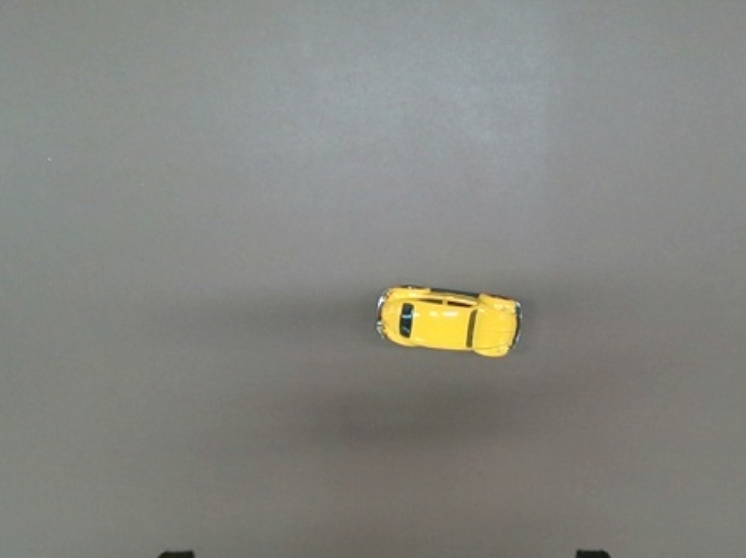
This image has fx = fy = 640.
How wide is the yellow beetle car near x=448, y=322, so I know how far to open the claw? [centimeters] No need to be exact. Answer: Probably around 4 centimeters.
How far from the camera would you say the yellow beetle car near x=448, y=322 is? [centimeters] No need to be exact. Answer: It's roughly 49 centimeters from the lens.
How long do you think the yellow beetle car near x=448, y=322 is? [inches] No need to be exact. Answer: 4 inches or so.
